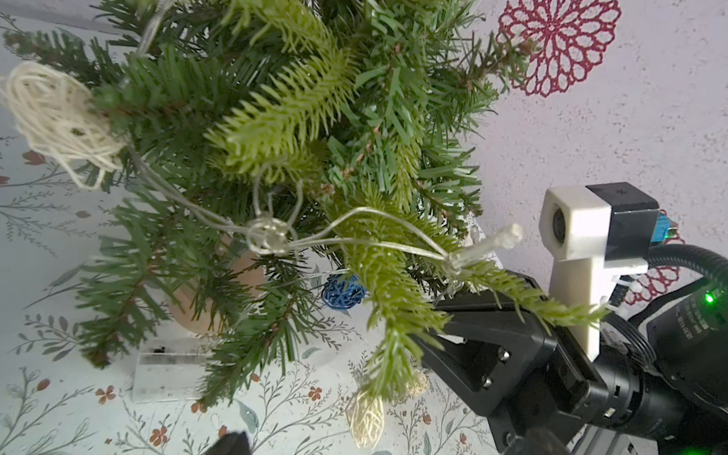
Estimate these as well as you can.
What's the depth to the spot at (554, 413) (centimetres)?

17.9 cm

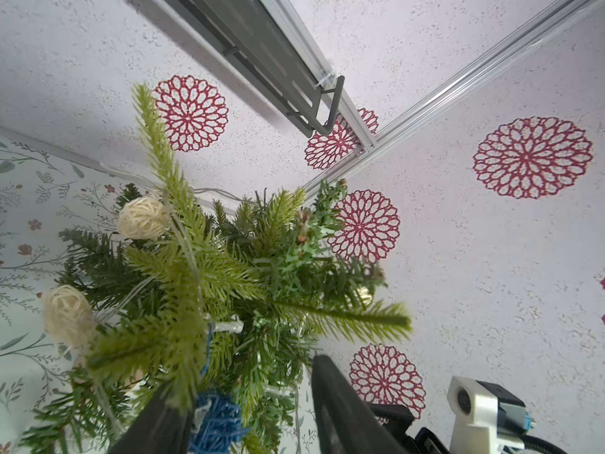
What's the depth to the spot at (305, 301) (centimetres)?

15.3 cm

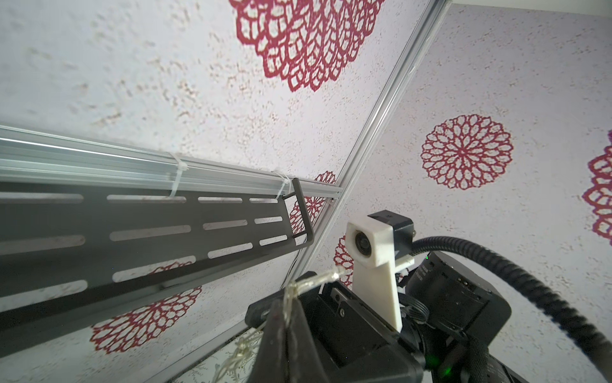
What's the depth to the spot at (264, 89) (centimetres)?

30.0 cm

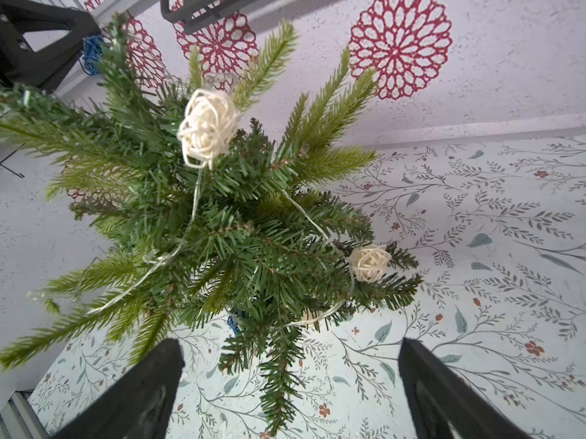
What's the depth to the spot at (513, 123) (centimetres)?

45.6 cm

